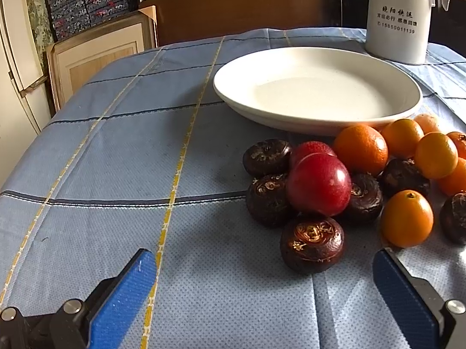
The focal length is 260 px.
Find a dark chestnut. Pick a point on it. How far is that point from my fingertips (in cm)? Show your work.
Where the fingertips would meet: pixel (263, 246), depth ≈ 13.1 cm
Dark chestnut: pixel (311, 244), depth ≈ 14.9 cm
Ahead = object depth − fingertip depth = 14.9 − 13.1 = 1.8 cm
Right of the fingertips ≈ 2.8 cm
Down from the fingertips ≈ 0.4 cm
Total distance = √(ahead² + right² + down²) = √(1.8² + 2.8² + 0.4²) = 3.4 cm
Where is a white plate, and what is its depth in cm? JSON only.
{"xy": [309, 90], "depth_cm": 32.9}
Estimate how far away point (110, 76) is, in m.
0.470
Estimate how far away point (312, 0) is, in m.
1.018
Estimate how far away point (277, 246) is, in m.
0.174
